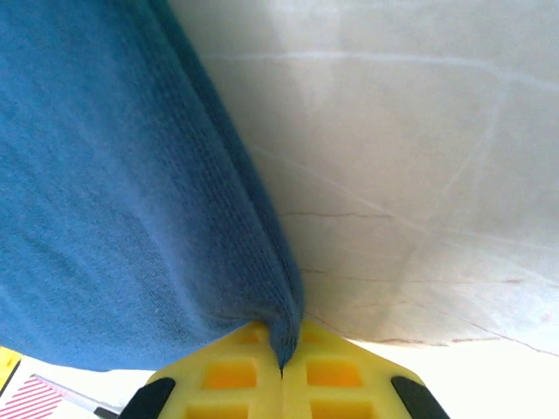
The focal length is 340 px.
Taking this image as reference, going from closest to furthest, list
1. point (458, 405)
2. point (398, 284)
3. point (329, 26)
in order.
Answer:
point (329, 26) → point (398, 284) → point (458, 405)

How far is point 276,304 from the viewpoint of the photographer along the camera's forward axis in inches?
2.96

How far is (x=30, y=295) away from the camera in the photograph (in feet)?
0.376

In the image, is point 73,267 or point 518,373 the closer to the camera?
point 518,373

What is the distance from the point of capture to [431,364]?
84 mm

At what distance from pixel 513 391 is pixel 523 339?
0.071 feet

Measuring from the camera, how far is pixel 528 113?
4.0 centimetres

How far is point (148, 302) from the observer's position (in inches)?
3.68

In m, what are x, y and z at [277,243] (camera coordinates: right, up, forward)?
(0.000, -0.007, 0.070)

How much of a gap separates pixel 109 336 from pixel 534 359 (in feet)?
0.387

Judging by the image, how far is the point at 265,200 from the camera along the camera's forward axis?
0.066 meters

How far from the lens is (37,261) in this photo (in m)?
0.099

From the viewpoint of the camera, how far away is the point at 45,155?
0.237ft

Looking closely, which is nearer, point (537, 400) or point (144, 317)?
point (537, 400)

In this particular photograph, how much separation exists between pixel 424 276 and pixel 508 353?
1.03 inches

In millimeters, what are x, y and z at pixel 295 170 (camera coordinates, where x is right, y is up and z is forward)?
(4, 7, 60)

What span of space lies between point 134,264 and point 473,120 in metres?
0.078
